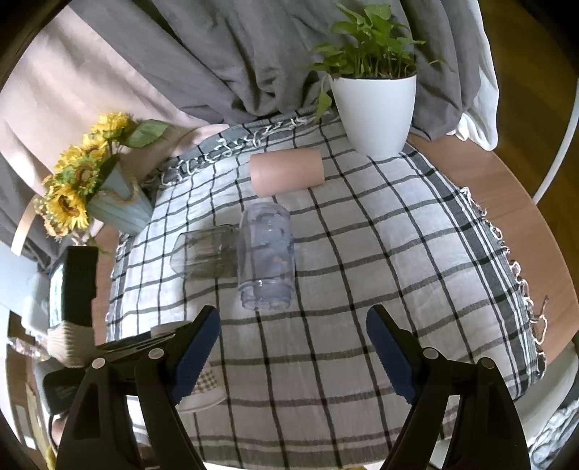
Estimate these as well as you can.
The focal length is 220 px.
1. How far off is the point at (266, 222) from whoever took this picture in metres?
The depth is 0.257 m.
2. Does the point at (431, 340) lie beyond 0.3 m of the camera? Write 1 for yes and 0 for no.
0
3. Range to the point at (401, 281) in metres?
I'd say 0.240 m.
4. What is the distance between the point at (329, 166) and the point at (266, 222), measured point to point in metres?
That's roughly 0.181 m.
5. From the camera, how far is the point at (444, 138) in metres?
That's 0.336 m.
